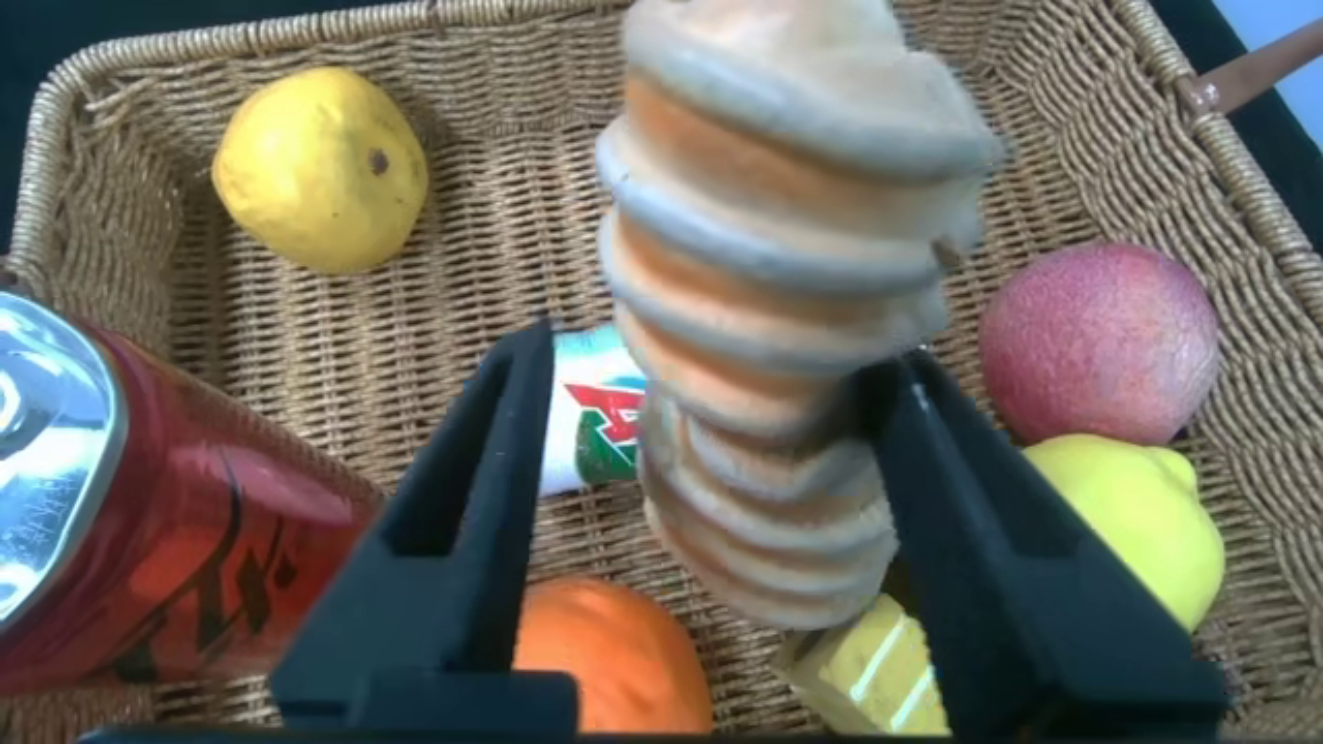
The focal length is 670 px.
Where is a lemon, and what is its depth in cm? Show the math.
Pixel: (319, 166)
Edge pixels: (281, 255), (368, 82)
Size in the image = √((368 − 281)² + (255 − 82)²) = 194 px
Actual size ≈ 7.2 cm
Depth = focal length × actual size ÷ size in the image = 670 × 7.2 ÷ 194 = 24.9 cm
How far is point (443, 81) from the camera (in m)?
0.274
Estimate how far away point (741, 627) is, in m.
0.229
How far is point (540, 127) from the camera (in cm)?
30.1
